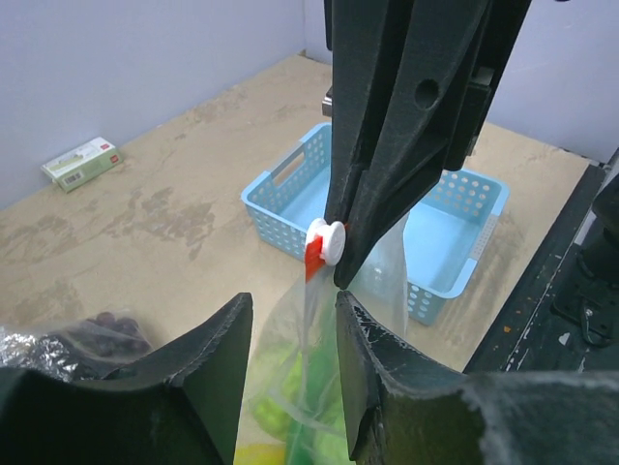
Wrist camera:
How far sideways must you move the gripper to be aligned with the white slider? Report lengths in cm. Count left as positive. -1.4
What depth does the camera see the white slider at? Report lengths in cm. 12.5
